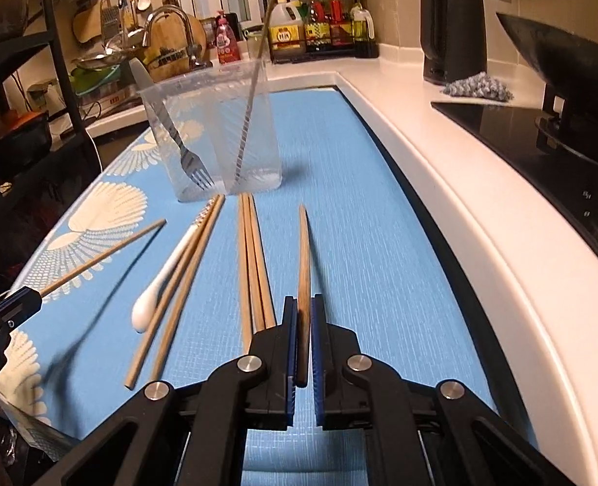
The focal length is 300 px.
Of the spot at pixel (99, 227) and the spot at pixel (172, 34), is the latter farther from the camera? yes
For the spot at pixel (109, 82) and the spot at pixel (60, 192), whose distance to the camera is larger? The spot at pixel (109, 82), I'd say.
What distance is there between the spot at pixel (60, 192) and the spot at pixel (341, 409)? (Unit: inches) 45.1 inches or so.
